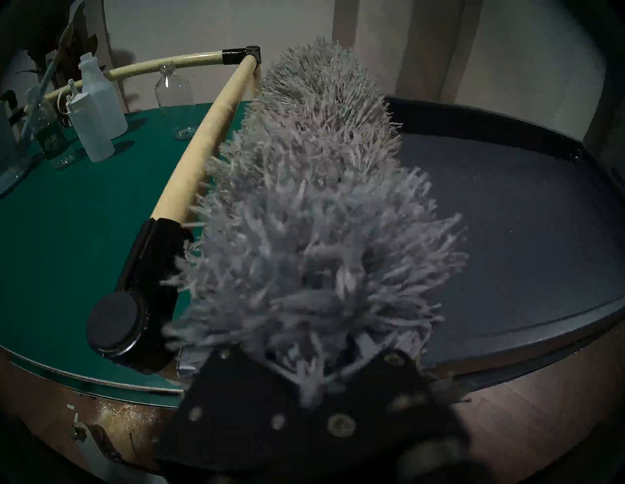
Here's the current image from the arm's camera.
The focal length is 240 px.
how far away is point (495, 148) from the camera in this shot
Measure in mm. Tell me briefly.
The depth is 369 millimeters.
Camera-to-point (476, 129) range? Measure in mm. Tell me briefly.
It's 360 millimeters away.
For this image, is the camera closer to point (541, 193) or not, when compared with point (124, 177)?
Yes
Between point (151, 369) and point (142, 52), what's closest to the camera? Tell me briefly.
Point (151, 369) is in front.
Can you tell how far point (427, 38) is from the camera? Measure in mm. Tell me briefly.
Approximately 1219 millimeters.
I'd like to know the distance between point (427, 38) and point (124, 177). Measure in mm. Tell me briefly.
Around 1768 millimeters, point to point.
